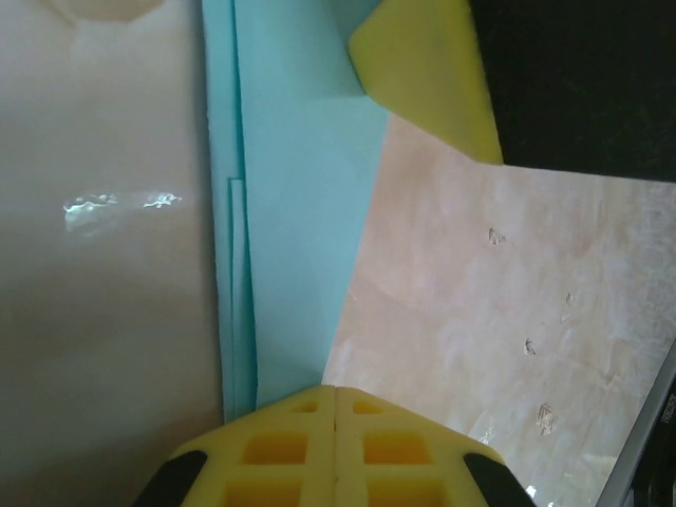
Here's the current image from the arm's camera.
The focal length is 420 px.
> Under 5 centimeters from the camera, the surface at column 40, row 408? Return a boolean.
False
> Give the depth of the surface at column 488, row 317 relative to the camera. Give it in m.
That's 0.146 meters.
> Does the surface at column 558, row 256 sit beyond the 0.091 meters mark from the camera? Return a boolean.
True
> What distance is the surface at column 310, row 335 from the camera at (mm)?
That's 91 millimeters.
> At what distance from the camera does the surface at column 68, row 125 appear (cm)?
Roughly 6.1 centimeters from the viewpoint.
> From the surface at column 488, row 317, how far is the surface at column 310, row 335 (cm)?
Estimated: 8.2 centimeters.
